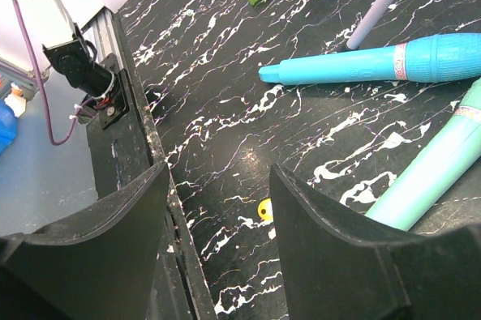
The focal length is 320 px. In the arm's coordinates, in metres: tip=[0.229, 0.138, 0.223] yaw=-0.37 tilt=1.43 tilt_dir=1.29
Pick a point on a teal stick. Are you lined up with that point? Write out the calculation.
Teal stick: pixel (453, 150)
Spot straight below the gripper: (337, 245)
Offset right in the picture ≈ 0.113 m
Offset up in the picture ≈ 0.055 m
Picture right, in the arm's axes = (cos(yaw), sin(yaw)) = (cos(-0.37), sin(-0.37)) = (0.932, -0.362)
Picture up, in the arm's axes = (-sin(yaw), cos(yaw)) = (0.362, 0.932)
Move = offset right * picture right + offset up * picture up = 0.113 * (0.932, -0.362) + 0.055 * (0.362, 0.932) = (0.125, 0.010) m
Target = tip + move = (0.229, 0.138) + (0.125, 0.010) = (0.354, 0.148) m
Length of the move = sqrt(0.125^2 + 0.010^2) = 0.125 m
Lined up (within 0.02 m)? 0.125 >= 0.02, so no
